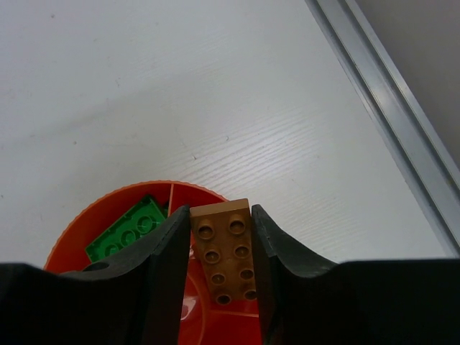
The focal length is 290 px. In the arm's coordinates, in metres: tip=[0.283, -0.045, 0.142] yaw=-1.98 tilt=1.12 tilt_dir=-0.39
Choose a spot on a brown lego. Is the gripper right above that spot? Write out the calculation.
Brown lego: at (221, 226)
Going straight down, the gripper lands at: (221, 211)
Gap right in the image ≈ 0.000 m
Gap up in the image ≈ -0.009 m
Image right, in the arm's axes = (cos(yaw), sin(yaw)) = (cos(-1.98), sin(-1.98)) = (-0.398, -0.917)
Image up, in the arm's axes = (-sin(yaw), cos(yaw)) = (0.917, -0.398)
Move = gap right * image right + gap up * image up = 0.000 * (-0.398, -0.917) + (-0.009) * (0.917, -0.398) = (-0.008, 0.004) m
Target = tip + move = (0.283, -0.045) + (-0.008, 0.004) = (0.275, -0.041) m
Distance to move = sqrt((-0.008)^2 + 0.004^2) = 0.009 m
Lined up (within 0.02 m)? 0.009 < 0.02, so yes
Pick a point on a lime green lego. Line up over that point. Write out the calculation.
Lime green lego: at (146, 215)
Going straight down, the gripper lands at: (221, 211)
Gap right in the image ≈ -0.058 m
Gap up in the image ≈ 0.004 m
Image right, in the arm's axes = (cos(yaw), sin(yaw)) = (cos(-1.98), sin(-1.98)) = (-0.398, -0.917)
Image up, in the arm's axes = (-sin(yaw), cos(yaw)) = (0.917, -0.398)
Move = gap right * image right + gap up * image up = -0.058 * (-0.398, -0.917) + 0.004 * (0.917, -0.398) = (0.027, 0.052) m
Target = tip + move = (0.283, -0.045) + (0.027, 0.052) = (0.310, 0.007) m
Distance to move = sqrt(0.027^2 + 0.052^2) = 0.059 m
Lined up already (within 0.02 m)? 0.059 >= 0.02, so no
